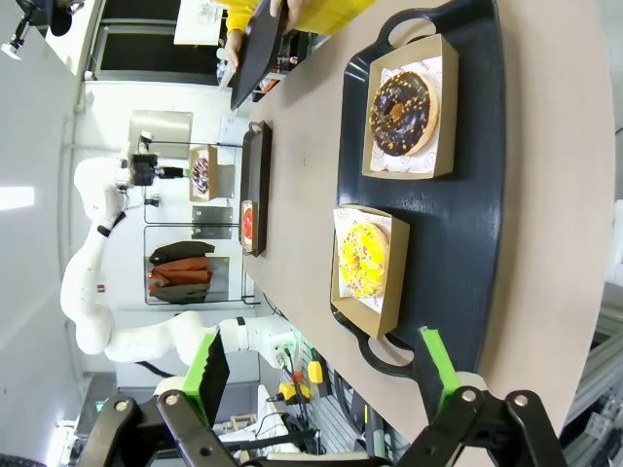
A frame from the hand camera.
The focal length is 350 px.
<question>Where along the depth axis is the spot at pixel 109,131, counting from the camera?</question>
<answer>about 393.3 cm</answer>
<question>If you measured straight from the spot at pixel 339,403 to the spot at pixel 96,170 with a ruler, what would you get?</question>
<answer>about 89.3 cm</answer>
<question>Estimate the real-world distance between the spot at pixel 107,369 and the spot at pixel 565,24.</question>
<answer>about 526.3 cm</answer>
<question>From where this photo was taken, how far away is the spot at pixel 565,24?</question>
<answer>about 19.0 cm</answer>
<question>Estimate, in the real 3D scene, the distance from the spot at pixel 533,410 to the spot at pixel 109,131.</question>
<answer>about 494.3 cm</answer>
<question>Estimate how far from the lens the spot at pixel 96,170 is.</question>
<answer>about 81.1 cm</answer>
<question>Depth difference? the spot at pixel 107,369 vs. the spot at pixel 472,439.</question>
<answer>about 396.1 cm</answer>
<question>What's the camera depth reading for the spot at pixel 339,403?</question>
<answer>about 85.6 cm</answer>
